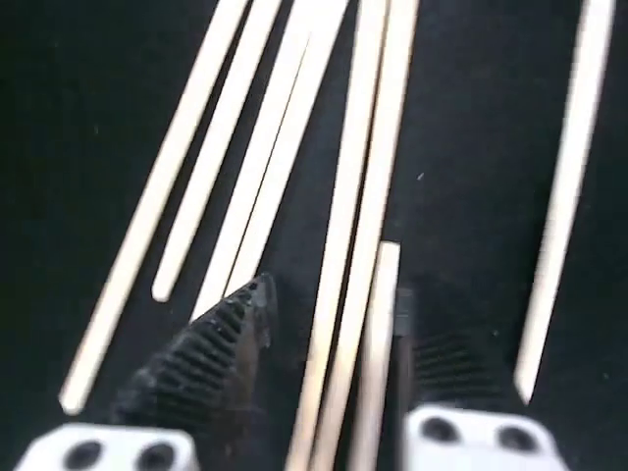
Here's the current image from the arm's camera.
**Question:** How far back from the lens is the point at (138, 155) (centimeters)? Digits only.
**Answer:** 11.1

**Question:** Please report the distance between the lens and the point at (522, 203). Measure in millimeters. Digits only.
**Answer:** 117

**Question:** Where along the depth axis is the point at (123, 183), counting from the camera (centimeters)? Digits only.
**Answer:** 11.3

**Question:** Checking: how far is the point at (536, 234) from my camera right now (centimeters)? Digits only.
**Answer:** 11.9

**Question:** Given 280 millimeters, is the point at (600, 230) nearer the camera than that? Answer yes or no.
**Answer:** yes

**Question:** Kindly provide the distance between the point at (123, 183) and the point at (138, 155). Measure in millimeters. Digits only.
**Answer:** 9

